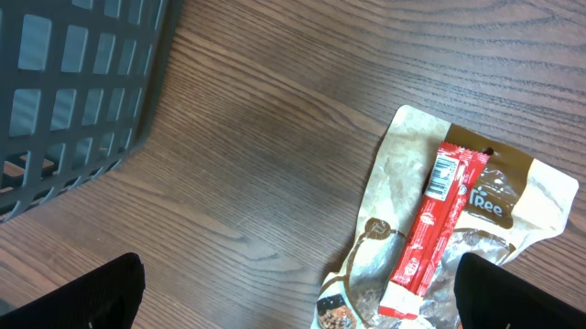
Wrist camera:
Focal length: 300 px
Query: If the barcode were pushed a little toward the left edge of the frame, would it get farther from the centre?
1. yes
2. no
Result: 2
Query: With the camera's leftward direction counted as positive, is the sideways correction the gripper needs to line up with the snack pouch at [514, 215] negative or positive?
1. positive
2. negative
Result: 2
